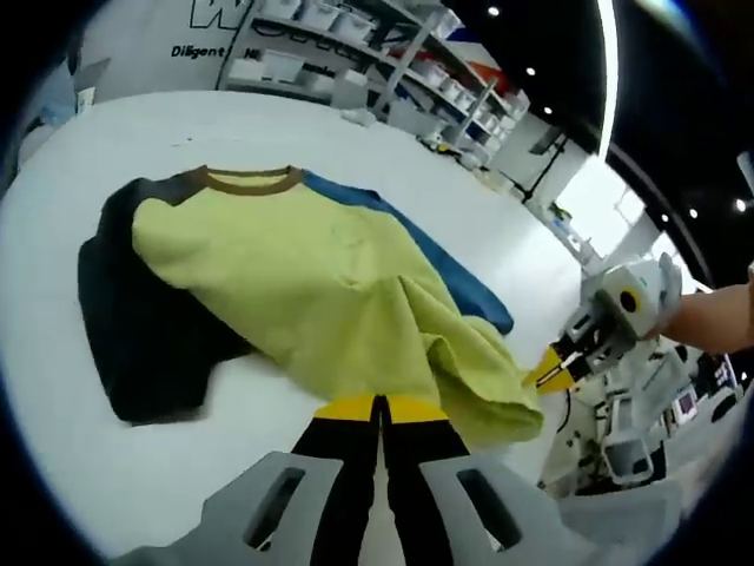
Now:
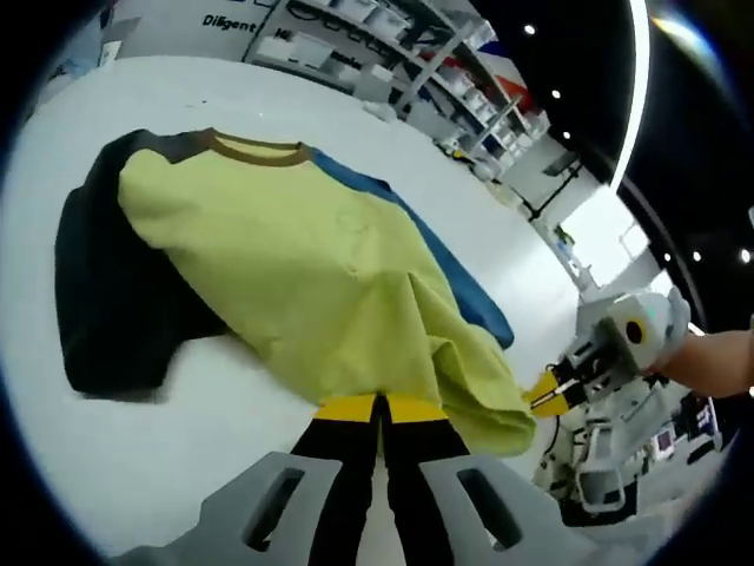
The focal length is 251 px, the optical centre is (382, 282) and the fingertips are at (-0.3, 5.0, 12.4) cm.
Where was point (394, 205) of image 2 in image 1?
[384, 214]
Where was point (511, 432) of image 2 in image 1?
[515, 422]
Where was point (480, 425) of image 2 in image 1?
[482, 416]
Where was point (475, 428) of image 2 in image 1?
[478, 419]
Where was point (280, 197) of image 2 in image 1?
[280, 223]
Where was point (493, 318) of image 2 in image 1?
[490, 307]
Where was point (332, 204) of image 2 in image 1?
[326, 222]
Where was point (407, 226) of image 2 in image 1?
[397, 232]
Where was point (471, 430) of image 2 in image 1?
[475, 421]
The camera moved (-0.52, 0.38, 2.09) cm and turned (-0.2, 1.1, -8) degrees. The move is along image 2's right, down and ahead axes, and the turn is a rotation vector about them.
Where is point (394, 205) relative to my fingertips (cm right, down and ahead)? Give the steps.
In image 1: (384, 214)
Lens distortion: small
Without the rotation = (384, 214) rotated by (0.2, -1.1, 8) degrees = (389, 214)
Parallax in y = 214 - 205 = 9 px, too small to triangulate
Depth by eye ~ 26.3 cm
Right of the camera ~ 1.3 cm
Down from the camera ~ -8.3 cm
From the fingertips = (right, down, depth) - fingertips = (1.3, -8.3, 26.3) - (-0.3, 5.0, 12.4) = (1.6, -13.3, 13.9) cm
Between the fingers? no
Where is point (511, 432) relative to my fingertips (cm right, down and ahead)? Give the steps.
In image 1: (515, 422)
Lens distortion: too large to triangulate
Depth by eye ~ 14.3 cm
Right of the camera ~ 9.6 cm
Down from the camera ~ 11.1 cm
From the fingertips = (right, down, depth) - fingertips = (9.6, 11.1, 14.3) - (-0.3, 5.0, 12.4) = (9.9, 6.1, 1.9) cm
Between the fingers? no
